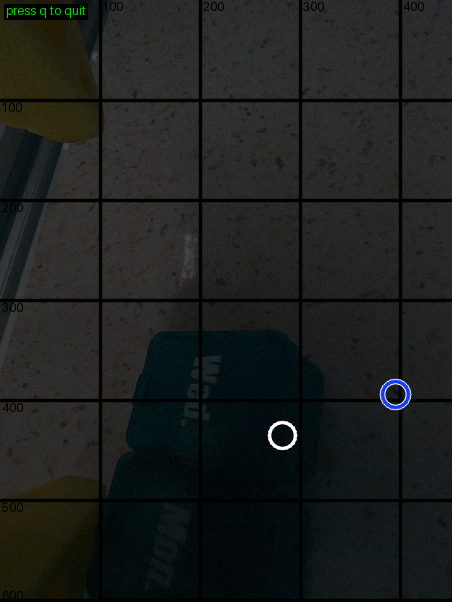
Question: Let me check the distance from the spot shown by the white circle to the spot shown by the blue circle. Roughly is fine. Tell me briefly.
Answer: Somewhere around 4 cm.

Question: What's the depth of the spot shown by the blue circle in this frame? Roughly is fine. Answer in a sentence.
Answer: Its depth is about 9 cm.

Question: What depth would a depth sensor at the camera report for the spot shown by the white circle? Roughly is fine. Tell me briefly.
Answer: Around 7 cm.

